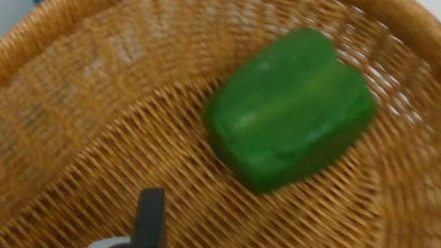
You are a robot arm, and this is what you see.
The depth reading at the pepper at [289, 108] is 0.299 m.
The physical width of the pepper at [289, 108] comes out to 0.074 m.
